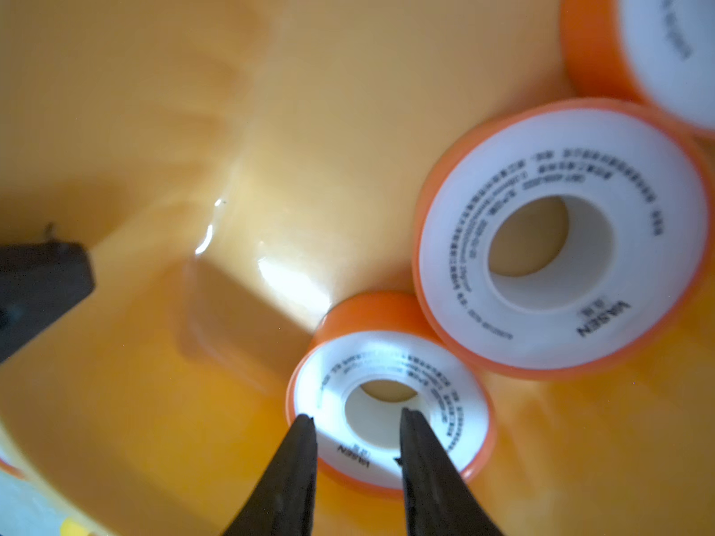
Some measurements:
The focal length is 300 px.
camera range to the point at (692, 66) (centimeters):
6.6
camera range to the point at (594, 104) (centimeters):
7.0
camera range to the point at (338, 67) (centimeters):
9.4
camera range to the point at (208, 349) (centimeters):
13.2
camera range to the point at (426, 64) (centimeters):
9.0
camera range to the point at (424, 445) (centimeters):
8.0
